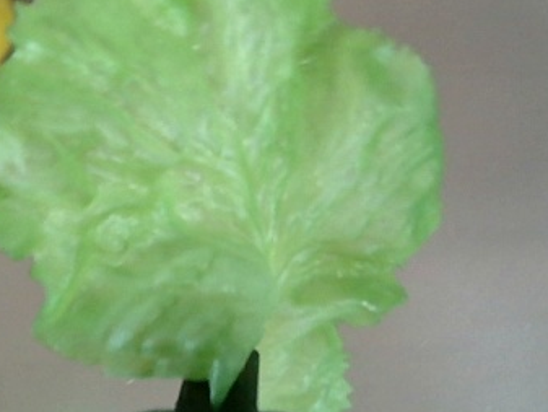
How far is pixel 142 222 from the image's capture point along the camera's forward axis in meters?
0.14

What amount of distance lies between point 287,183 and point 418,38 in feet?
0.80

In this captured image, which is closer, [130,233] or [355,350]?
[130,233]

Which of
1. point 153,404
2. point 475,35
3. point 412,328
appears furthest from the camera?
point 153,404

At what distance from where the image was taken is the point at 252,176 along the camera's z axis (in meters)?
0.14

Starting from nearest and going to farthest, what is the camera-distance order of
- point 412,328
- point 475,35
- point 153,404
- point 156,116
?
point 156,116
point 475,35
point 412,328
point 153,404

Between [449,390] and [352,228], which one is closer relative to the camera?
[352,228]

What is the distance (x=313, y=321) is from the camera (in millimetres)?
151

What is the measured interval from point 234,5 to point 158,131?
0.106ft

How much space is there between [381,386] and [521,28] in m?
0.33

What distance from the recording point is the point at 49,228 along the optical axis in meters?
0.14

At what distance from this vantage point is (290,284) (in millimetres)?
146

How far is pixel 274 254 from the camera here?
14.2cm

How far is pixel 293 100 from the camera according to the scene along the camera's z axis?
0.14 meters

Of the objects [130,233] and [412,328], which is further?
[412,328]

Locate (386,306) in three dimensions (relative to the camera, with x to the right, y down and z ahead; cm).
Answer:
(2.6, 2.4, 15.1)

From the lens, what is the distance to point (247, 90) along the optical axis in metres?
0.14

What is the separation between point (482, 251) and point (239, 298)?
0.36 meters

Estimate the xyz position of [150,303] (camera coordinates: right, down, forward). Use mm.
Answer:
(-27, 21, 137)

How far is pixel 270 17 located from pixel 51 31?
0.05 meters

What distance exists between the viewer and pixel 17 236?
0.14 meters

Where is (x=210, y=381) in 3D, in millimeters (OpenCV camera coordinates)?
(-14, 38, 141)
